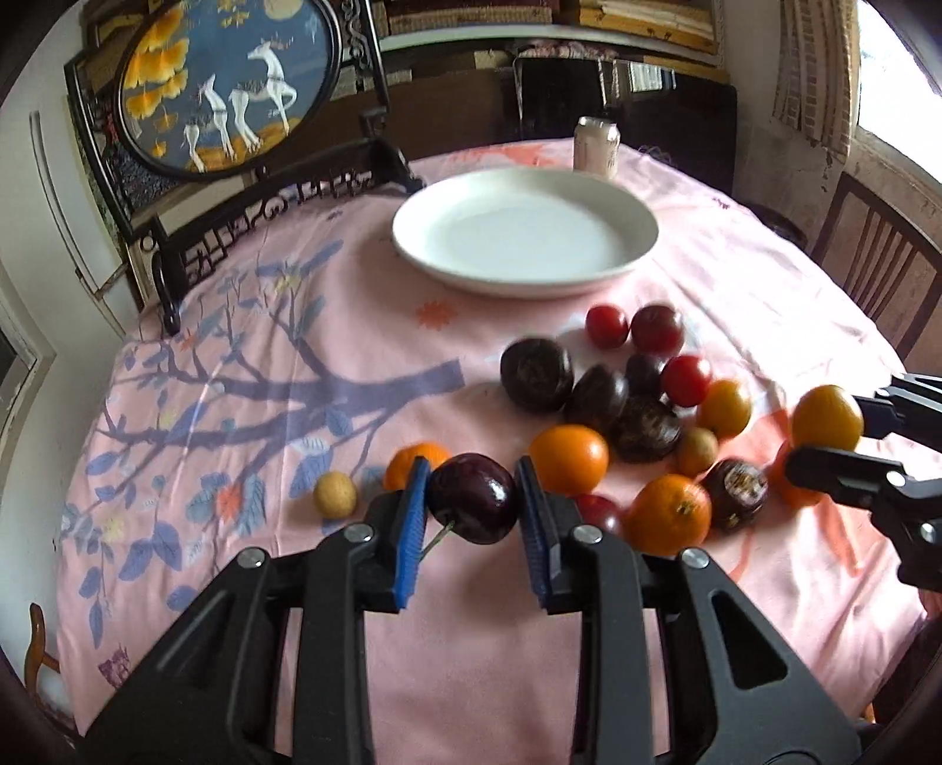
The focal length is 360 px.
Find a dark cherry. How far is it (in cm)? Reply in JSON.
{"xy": [472, 492], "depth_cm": 10.4}
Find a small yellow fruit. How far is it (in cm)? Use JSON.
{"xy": [335, 492], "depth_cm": 16.8}
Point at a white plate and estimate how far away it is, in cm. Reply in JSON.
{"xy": [515, 232], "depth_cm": 34.6}
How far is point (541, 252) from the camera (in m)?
0.316
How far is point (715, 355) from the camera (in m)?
0.222
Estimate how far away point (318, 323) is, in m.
0.280
